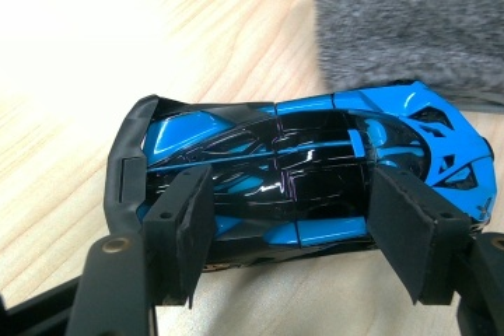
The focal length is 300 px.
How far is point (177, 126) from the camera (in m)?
0.12
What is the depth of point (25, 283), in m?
0.12
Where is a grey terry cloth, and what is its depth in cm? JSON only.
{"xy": [451, 44], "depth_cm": 14.7}
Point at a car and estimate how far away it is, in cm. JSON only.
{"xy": [294, 151], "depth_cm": 11.5}
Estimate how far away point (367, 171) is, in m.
0.10
